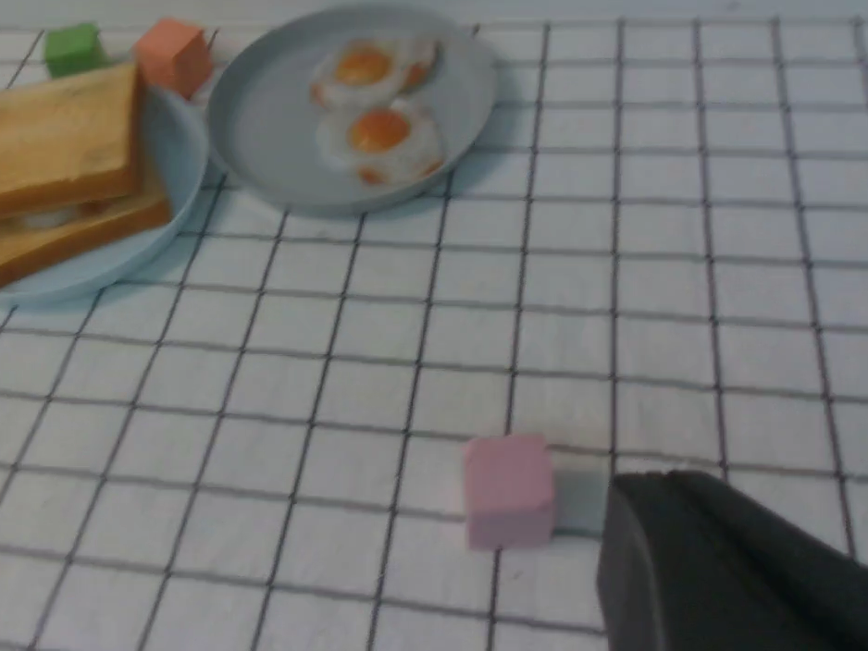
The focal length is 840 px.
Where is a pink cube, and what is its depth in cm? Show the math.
Position in the image: (507, 462)
Edges: (505, 436), (512, 545)
Span in pixels = √((512 - 505)² + (545 - 436)²) = 109 px
Actual span ≈ 4.7 cm
Depth = focal length × actual span / span in pixels = 840 × 4.7 / 109 = 36.2 cm
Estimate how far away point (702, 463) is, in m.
0.38
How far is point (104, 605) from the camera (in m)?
0.38
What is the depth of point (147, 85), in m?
0.57
